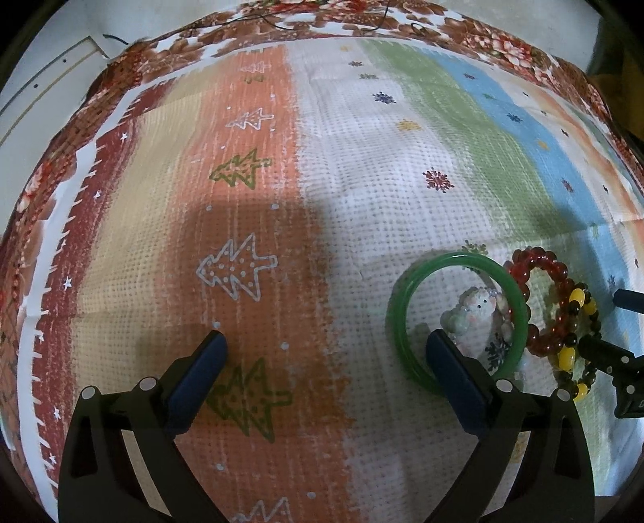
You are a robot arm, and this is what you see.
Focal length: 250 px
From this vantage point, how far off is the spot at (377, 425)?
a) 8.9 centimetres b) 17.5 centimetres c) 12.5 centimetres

a

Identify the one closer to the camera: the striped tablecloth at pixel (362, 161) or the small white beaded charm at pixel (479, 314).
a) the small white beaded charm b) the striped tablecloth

a

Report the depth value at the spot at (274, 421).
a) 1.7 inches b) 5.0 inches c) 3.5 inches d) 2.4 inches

c

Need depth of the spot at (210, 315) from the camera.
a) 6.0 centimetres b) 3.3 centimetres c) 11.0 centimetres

c

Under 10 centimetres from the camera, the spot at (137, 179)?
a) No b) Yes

a

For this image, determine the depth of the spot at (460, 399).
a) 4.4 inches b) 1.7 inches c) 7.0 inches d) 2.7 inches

d

